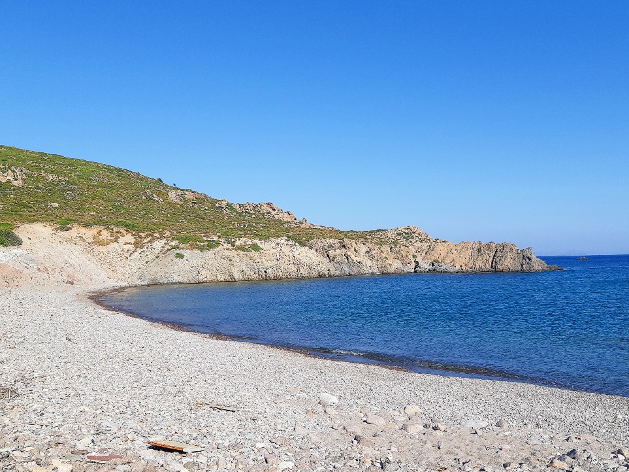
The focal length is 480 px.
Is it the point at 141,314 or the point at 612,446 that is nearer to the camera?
the point at 612,446

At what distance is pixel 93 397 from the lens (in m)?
13.1

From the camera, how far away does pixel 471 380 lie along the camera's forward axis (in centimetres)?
1871

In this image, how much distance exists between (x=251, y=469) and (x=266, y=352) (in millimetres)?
14649

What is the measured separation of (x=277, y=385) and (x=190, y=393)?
3.14m

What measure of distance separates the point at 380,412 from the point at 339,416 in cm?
131

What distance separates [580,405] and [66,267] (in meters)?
59.6

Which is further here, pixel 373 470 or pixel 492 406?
pixel 492 406

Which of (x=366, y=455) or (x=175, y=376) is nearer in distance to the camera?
(x=366, y=455)

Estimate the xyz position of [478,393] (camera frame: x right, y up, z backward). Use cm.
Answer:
(580, -557, -1647)

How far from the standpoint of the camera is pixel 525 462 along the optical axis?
9762 mm

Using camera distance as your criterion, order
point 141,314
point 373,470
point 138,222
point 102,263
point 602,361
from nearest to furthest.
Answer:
point 373,470 < point 602,361 < point 141,314 < point 102,263 < point 138,222

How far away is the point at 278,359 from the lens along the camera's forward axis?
21.6 meters

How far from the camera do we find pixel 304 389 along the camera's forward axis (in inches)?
621

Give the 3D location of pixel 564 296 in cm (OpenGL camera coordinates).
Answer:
(2949, -717, -5471)

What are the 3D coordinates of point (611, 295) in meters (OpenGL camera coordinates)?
(35.10, -7.12, -54.72)

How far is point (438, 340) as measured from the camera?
2752 centimetres

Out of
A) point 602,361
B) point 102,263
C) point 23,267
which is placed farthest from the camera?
point 102,263

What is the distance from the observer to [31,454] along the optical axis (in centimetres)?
881

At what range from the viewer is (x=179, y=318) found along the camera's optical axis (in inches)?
1440

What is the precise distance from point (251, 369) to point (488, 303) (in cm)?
3428

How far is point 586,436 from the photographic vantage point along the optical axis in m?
11.7

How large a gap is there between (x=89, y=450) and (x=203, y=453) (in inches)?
83.4
